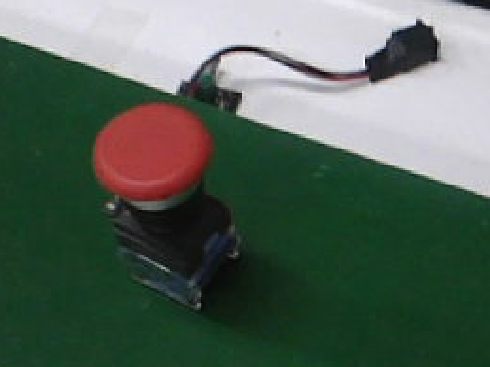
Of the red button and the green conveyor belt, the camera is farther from the green conveyor belt.
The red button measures 4 centimetres across.
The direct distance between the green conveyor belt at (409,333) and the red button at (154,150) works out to 12 centimetres.
